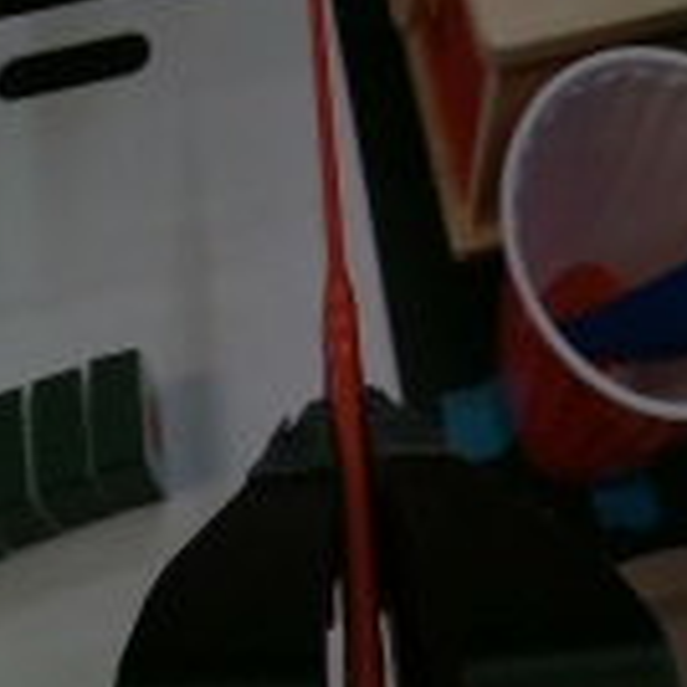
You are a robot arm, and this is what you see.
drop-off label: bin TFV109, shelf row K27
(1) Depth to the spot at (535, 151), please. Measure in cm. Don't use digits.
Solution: twenty-seven centimetres
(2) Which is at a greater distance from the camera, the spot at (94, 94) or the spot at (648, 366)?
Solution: the spot at (94, 94)
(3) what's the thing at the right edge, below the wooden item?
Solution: It's a red cup-like container with a white rim.
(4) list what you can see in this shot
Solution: A white board with a slot, dark green blocks, a thin red object in a black gripper, a white-rimmed container with something blue in it, a wooden item and some blue tape-like patches.
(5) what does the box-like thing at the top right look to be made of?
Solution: Light-coloured wood, with a red part
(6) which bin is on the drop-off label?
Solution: The drop-off label says bin TFV109.
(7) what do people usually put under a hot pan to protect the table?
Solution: A trivet
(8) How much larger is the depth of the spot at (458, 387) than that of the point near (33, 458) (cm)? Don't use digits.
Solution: five centimetres
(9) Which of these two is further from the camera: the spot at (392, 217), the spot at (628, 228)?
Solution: the spot at (392, 217)
